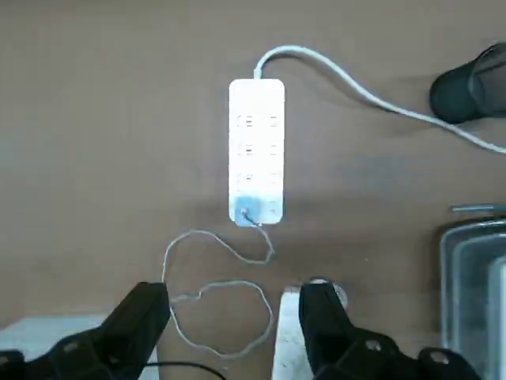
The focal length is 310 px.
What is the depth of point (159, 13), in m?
0.452
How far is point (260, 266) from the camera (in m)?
0.493
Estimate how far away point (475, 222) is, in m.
0.477
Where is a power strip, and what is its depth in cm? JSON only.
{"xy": [255, 99], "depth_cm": 44.6}
